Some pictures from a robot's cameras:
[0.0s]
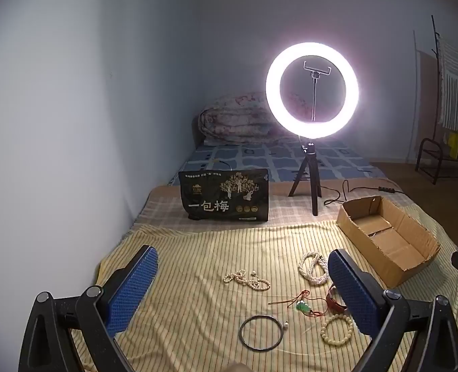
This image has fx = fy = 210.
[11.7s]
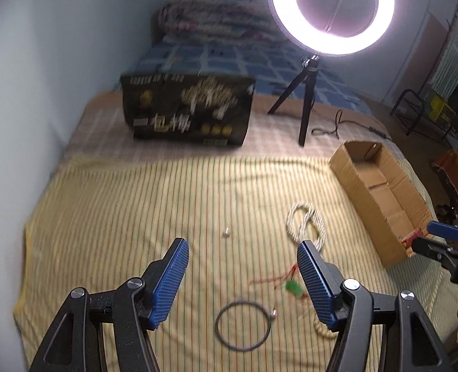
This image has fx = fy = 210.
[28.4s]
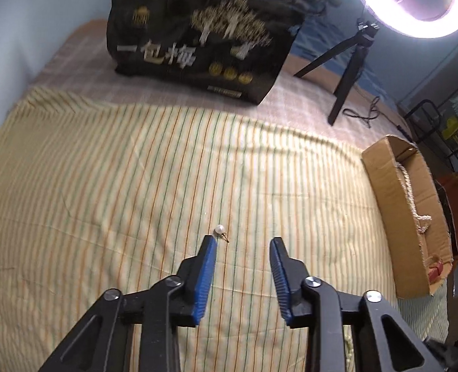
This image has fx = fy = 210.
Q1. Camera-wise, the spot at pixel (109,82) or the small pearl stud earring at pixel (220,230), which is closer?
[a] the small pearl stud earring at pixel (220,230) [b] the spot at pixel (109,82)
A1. a

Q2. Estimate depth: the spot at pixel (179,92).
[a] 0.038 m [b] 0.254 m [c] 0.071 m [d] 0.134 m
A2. b

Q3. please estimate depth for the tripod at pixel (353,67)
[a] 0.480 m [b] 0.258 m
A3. b

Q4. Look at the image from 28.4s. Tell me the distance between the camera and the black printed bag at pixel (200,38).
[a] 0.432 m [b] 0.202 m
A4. b

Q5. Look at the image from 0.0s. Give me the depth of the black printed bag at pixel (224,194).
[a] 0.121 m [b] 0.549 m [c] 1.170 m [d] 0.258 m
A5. b

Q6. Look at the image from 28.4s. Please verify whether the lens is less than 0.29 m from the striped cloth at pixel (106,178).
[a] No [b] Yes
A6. b

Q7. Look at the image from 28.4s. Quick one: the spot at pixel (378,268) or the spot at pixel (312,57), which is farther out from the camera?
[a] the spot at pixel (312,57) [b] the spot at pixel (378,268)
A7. a

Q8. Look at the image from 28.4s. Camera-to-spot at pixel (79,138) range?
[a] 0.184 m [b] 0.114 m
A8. a

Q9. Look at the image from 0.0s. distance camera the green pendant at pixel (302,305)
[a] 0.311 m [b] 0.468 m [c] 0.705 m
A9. a

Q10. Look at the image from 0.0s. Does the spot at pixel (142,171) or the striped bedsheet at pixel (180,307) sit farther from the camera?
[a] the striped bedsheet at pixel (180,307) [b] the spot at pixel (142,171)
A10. b

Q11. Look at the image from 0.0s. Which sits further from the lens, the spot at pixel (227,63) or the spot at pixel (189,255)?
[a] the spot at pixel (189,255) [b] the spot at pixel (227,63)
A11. b

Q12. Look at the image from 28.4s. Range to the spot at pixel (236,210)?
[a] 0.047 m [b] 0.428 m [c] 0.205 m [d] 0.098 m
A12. c

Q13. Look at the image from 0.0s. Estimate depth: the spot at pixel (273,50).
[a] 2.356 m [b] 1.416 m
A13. b

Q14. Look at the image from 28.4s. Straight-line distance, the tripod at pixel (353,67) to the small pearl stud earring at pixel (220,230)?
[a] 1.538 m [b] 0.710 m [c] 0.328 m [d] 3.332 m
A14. c

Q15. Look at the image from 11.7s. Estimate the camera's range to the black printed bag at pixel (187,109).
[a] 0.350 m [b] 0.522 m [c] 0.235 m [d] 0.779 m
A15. a

